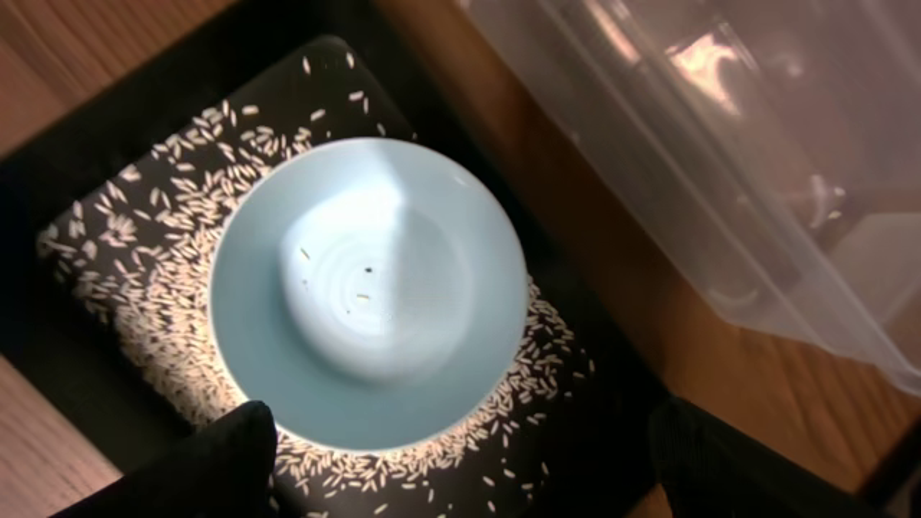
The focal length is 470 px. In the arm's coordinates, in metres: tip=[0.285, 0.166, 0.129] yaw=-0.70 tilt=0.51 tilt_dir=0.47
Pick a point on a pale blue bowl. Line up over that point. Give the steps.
Pale blue bowl: pixel (369, 287)
Where the gripper would land: (402, 331)
Offset right in the picture: about -0.016 m
Offset up in the picture: about 0.022 m
Picture right, in the arm's axes = (cos(yaw), sin(yaw)) = (cos(-0.70), sin(-0.70)) = (0.765, -0.644)
Picture up, in the arm's axes = (-sin(yaw), cos(yaw)) = (0.644, 0.765)
Move = offset right * picture right + offset up * picture up = -0.016 * (0.765, -0.644) + 0.022 * (0.644, 0.765) = (0.002, 0.027) m
New position = tip + move = (0.285, 0.166) + (0.002, 0.027) = (0.287, 0.193) m
Length of the move = sqrt(0.002^2 + 0.027^2) = 0.027 m
Already lined up (within 0.02 m)? 0.027 >= 0.02, so no
